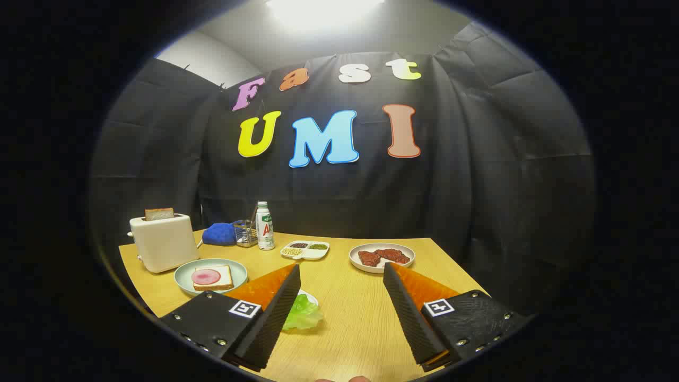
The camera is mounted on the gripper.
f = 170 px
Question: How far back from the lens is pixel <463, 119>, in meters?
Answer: 0.640

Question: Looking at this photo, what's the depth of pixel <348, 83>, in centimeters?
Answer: 77.9

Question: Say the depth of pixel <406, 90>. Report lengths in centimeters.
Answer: 72.7

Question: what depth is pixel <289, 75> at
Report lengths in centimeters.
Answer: 85.8

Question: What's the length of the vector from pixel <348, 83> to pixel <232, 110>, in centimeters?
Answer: 88.2

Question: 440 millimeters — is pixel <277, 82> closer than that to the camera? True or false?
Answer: False

